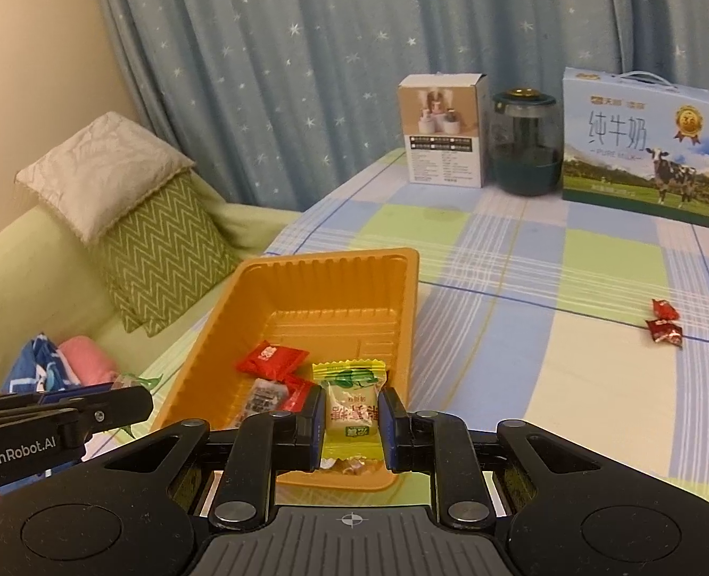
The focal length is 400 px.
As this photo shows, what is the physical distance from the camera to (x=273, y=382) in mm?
373

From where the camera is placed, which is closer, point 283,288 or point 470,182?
point 283,288

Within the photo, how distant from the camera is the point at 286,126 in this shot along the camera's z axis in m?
1.125

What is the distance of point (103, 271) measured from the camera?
1.011 metres

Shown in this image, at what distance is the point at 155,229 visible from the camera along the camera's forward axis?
104.6 centimetres

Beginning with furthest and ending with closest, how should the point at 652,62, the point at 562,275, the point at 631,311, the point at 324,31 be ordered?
the point at 324,31
the point at 652,62
the point at 562,275
the point at 631,311

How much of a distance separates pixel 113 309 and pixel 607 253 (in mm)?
1309

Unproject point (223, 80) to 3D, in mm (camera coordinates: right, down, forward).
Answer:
(-399, -637, 1055)

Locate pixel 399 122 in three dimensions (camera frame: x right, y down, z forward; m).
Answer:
(0.108, -0.399, 0.899)

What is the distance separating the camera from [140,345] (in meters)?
1.034

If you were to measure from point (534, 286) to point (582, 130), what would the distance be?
274mm

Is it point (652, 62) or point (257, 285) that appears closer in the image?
point (257, 285)

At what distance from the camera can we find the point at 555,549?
0.143ft

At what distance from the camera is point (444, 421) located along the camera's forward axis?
9.2cm

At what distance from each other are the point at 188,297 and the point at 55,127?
0.837 metres

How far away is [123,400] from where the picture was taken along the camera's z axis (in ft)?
0.501

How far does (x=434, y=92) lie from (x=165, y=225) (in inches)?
33.42

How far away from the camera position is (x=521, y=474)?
0.068m

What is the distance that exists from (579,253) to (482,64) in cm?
48.7

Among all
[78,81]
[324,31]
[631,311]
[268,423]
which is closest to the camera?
[268,423]

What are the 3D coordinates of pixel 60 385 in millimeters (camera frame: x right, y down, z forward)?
(-654, 211, 690)

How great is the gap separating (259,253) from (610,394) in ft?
3.618

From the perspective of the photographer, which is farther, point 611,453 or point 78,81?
point 78,81
